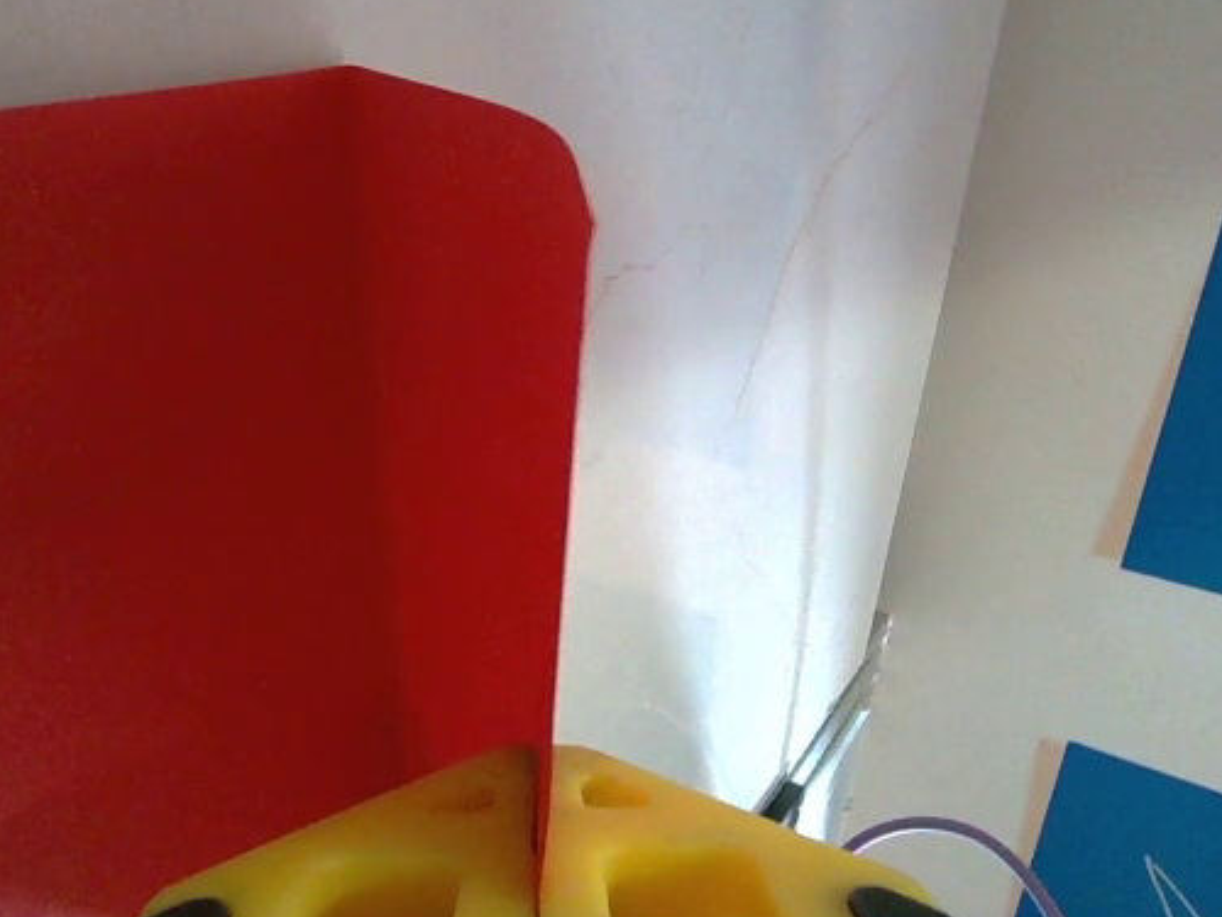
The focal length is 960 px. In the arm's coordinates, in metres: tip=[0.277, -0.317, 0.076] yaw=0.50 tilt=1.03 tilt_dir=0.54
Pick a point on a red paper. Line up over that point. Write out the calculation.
Red paper: pixel (160, 414)
Going straight down, the gripper lands at: (163, 629)
Gap right in the picture ≈ 0.005 m
Gap up in the picture ≈ 0.028 m
Picture right, in the arm's axes = (cos(yaw), sin(yaw)) = (cos(0.50), sin(0.50)) = (0.878, 0.479)
Picture up, in the arm's axes = (-sin(yaw), cos(yaw)) = (-0.479, 0.878)
Move = gap right × picture right + gap up × picture up = 0.005 × (0.878, 0.479) + 0.028 × (-0.479, 0.878) = (-0.009, 0.027) m
Goal = tip + move = (0.277, -0.317) + (-0.009, 0.027) = (0.268, -0.290) m
Distance to move = √((-0.009)² + 0.027²) = 0.028 m
Lined up before the move (within 0.02 m)? 0.028 ≥ 0.02, so no
